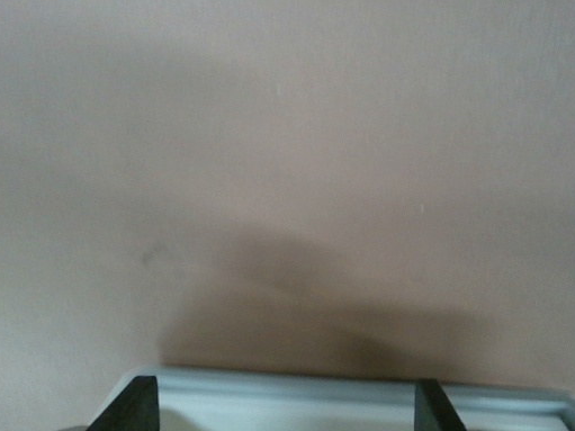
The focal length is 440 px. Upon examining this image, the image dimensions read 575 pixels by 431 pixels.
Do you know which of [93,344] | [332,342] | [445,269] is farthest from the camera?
[93,344]

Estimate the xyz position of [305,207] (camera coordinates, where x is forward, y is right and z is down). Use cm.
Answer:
(23.8, 1.0, -0.4)

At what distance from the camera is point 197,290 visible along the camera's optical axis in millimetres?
263

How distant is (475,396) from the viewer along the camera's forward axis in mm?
251

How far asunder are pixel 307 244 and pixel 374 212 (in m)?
0.041

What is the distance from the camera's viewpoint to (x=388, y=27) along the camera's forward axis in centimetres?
20.5

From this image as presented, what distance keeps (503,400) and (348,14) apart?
0.764 feet

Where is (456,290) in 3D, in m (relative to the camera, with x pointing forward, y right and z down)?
(0.242, 0.096, 0.043)

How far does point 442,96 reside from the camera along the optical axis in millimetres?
211

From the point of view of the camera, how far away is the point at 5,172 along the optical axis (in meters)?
0.256

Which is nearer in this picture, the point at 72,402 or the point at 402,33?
the point at 402,33

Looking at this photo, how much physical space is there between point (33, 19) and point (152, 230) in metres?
0.119

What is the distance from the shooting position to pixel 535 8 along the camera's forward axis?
7.61 inches

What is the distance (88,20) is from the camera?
22.3 cm

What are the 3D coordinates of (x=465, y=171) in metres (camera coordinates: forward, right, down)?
(0.220, 0.091, -0.023)

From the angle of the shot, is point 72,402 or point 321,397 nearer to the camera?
point 321,397

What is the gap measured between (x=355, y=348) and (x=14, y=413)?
25.0 cm

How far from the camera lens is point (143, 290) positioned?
26.8 centimetres

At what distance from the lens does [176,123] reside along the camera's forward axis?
0.233m

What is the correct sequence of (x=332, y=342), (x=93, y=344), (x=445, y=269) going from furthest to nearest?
(x=93, y=344) > (x=332, y=342) > (x=445, y=269)

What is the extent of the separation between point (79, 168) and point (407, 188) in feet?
0.590

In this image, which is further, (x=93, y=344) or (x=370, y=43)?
(x=93, y=344)

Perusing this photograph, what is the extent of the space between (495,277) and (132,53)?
0.226 metres
